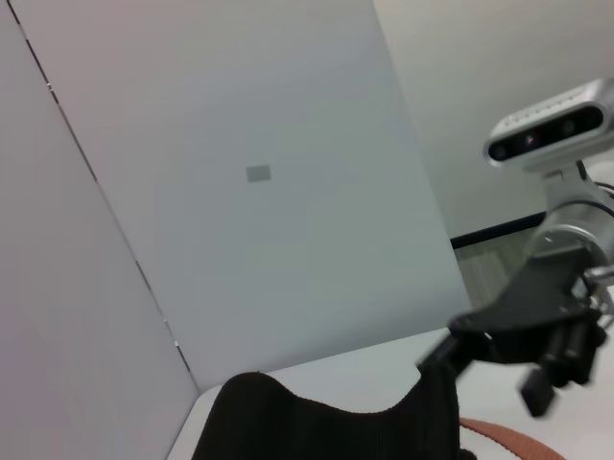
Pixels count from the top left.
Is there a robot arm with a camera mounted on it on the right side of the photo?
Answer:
Yes, a robot arm with a silver camera on it is on the right.
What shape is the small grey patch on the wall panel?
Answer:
Rectangular
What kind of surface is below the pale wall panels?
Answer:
A white tabletop
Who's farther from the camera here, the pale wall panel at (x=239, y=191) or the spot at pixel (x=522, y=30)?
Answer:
The spot at pixel (x=522, y=30)
